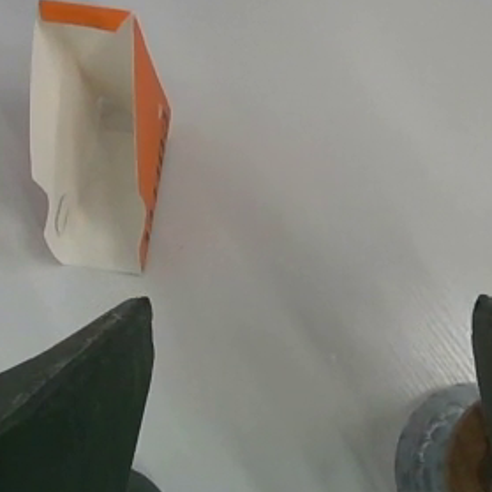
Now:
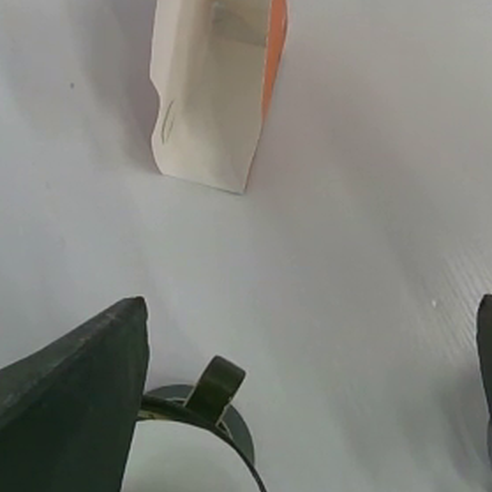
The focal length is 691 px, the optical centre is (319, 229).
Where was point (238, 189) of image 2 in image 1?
[137, 270]
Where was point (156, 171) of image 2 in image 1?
[55, 262]
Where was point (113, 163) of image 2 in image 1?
[14, 258]
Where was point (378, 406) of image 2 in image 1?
[289, 460]
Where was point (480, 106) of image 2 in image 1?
[357, 167]
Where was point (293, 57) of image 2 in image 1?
[178, 141]
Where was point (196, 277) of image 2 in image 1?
hidden
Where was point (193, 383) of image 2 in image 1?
hidden
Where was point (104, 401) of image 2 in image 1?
on the gripper
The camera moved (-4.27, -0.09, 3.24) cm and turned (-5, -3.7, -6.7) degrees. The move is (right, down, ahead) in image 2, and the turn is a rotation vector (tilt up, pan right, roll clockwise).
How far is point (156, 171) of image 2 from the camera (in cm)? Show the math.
In image 1: (55, 262)
Lens distortion: small
With the camera's turn undone = (55, 262) rotated by (5, 3.7, 6.7) degrees = (106, 174)
Parallax in x = 106 − 156 = -50 px
Pixels from centre = 106 − 319 = -213 px
Depth = (focal length × move right − pixels from centre × move ahead) / parallax = (691 × (-4.27) − (-213) × 3.24) / (-50) = (-2950.57 − (-690.12)) / (-50) = -2260.45 / (-50) = 45.2 cm
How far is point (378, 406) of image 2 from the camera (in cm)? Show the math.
In image 1: (289, 460)
Lens distortion: small
With the camera's turn undone = (289, 460) rotated by (5, 3.7, 6.7) degrees = (311, 392)
Parallax in x = 311 − 378 = -67 px
Pixels from centre = 311 − 319 = -8 px
Depth = (focal length × move right − pixels from centre × move ahead) / parallax = (691 × (-4.27) − (-8) × 3.24) / (-67) = (-2950.57 − (-25.92)) / (-67) = -2924.65 / (-67) = 43.7 cm
